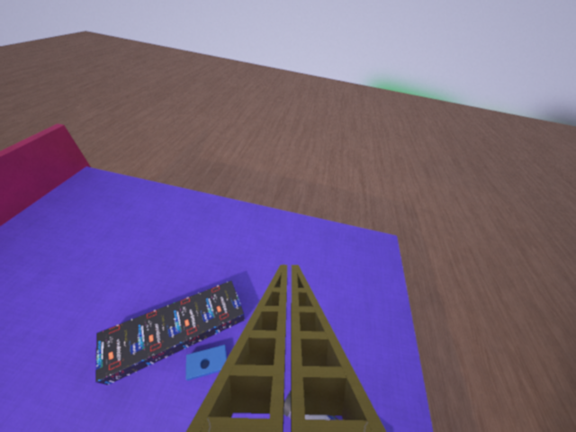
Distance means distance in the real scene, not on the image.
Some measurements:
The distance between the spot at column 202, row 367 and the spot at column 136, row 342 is 0.116 m.
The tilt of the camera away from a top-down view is 43°.
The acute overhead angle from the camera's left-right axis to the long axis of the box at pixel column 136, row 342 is 28°.
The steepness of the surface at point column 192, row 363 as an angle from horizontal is 0°.
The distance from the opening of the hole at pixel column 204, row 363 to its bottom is 0.015 m.
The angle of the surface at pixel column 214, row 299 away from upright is 90°.
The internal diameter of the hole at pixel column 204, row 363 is 0.015 m.
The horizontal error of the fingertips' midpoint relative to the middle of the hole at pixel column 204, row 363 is 0.101 m.
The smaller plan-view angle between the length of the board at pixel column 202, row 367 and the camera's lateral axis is 15°.
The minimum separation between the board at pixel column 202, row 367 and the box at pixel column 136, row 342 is 0.015 m.
